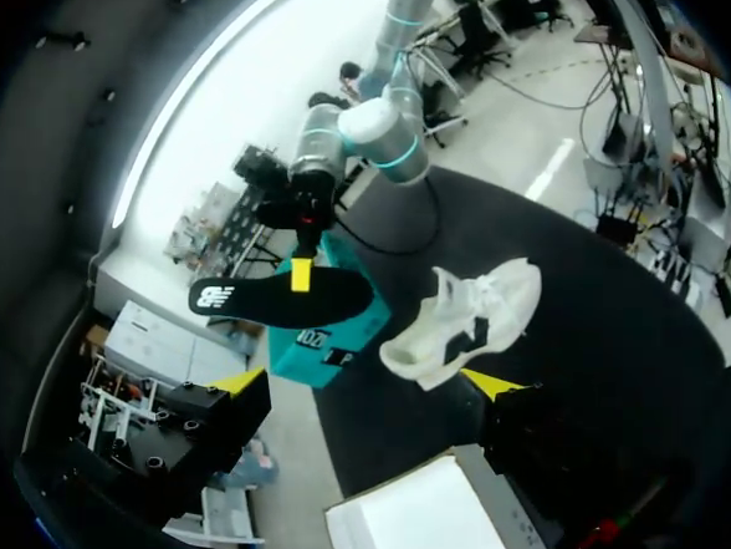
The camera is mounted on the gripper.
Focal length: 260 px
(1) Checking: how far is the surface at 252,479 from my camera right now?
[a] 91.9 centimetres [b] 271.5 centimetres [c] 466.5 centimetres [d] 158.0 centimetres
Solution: d
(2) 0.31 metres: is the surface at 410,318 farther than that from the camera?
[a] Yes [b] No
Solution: a
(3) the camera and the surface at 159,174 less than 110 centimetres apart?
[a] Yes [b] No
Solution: b
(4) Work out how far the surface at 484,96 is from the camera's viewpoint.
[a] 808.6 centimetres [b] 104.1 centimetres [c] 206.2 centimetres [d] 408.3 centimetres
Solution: c
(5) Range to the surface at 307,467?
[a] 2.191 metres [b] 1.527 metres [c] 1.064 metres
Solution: b
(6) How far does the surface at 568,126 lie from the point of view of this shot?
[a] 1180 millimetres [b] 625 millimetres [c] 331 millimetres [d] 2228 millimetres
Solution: a
